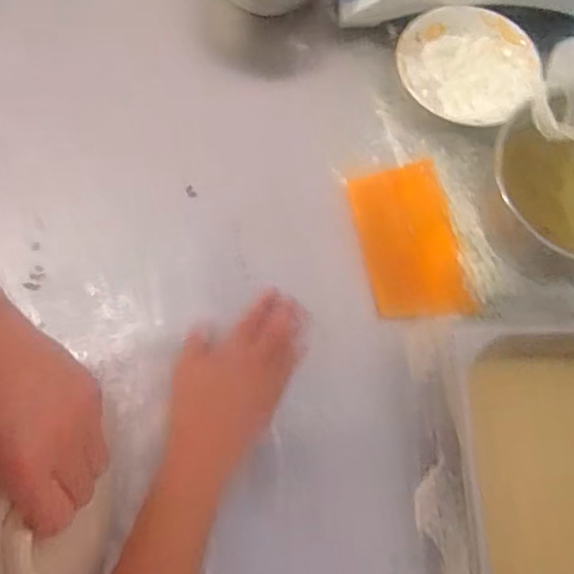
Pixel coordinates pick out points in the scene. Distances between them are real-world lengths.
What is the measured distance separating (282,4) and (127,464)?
567mm

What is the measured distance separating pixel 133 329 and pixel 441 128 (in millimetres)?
441

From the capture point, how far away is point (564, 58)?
1.802 feet

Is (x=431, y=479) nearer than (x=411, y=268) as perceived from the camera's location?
Yes

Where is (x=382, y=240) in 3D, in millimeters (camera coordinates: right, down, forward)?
(114, -58, 658)

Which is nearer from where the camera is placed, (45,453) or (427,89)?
(45,453)

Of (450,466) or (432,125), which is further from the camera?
(432,125)

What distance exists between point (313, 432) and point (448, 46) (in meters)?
0.51

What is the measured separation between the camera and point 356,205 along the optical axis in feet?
2.19

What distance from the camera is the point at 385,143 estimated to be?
683mm

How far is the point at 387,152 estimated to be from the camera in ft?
2.23

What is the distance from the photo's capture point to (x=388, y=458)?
62.7 centimetres

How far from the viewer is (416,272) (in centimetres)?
64.6

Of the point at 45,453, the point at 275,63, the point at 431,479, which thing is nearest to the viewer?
the point at 45,453

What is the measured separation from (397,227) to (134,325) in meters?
0.32

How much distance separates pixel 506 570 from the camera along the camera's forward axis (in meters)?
0.63

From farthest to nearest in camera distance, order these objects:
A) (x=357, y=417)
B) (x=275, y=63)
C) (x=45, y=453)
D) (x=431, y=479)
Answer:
(x=275, y=63) → (x=357, y=417) → (x=431, y=479) → (x=45, y=453)

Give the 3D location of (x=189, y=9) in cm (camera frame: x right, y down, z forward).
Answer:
(-15.0, -43.3, 82.3)

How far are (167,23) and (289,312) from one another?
1.688 ft

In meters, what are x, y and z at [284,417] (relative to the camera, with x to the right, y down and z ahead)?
(-0.002, 0.148, 0.673)

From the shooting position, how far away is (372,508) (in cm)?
62.3

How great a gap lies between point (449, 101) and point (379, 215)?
17.0cm

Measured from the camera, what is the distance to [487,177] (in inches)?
26.09
